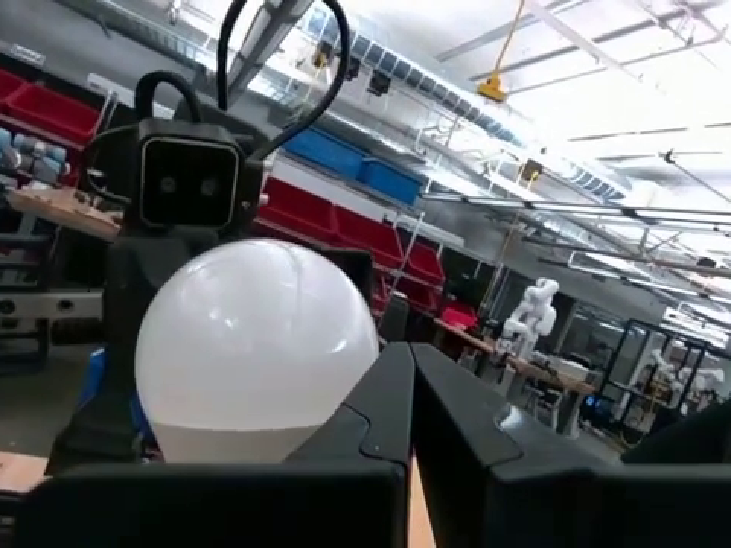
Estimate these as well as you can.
From the camera's viewpoint, is the spot at pixel x=631, y=407 closer in than the spot at pixel x=122, y=504? Write 1 for yes and 0 for no. -> 0
Say the depth of the spot at pixel x=396, y=37. Round it. -> approx. 4.0 metres
What's the depth to the spot at pixel x=643, y=34? Round it. -> approx. 3.2 metres
How far are the spot at pixel x=280, y=162 and the spot at pixel x=370, y=104 from each other? Round it. -> approx. 1.3 metres
I'd like the distance from the camera to the spot at pixel x=389, y=28. Round it. -> approx. 3.9 metres
